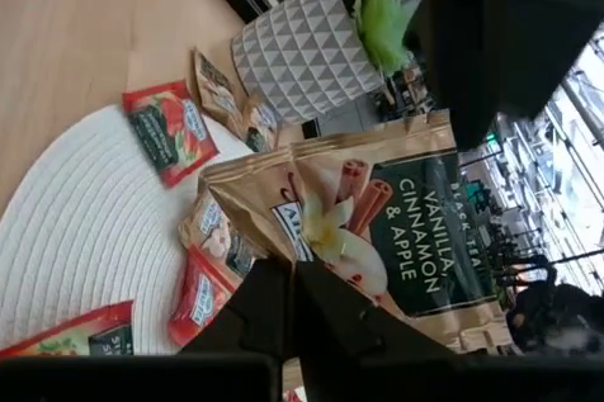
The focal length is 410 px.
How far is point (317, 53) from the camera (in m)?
0.40
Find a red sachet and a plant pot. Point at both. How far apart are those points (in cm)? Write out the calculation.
Red sachet: pixel (208, 291), depth: about 25.0 cm
Plant pot: pixel (303, 65), depth: about 40.8 cm
Offset in the image plane: about 20.6 cm
Depth offset = 40.8 - 25.0 = 15.8 cm
Total distance = sqrt(offset in the image plane^2 + depth offset^2) = sqrt(20.6^2 + 15.8^2) = 26.0 cm
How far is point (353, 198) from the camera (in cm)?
11.3
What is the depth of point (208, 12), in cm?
43.1
